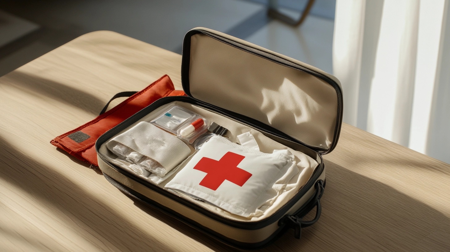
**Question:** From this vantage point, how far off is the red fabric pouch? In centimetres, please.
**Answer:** roughly 81.1 cm

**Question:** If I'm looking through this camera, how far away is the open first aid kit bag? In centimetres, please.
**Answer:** roughly 73.5 cm

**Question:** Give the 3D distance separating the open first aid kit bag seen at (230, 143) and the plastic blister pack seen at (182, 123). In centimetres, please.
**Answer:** roughly 7.5 cm

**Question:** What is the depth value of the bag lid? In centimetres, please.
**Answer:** roughly 74.0 cm

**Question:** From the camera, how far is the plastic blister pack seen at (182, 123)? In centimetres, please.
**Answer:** roughly 77.5 cm

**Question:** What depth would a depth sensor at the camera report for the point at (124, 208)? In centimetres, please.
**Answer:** roughly 69.5 cm

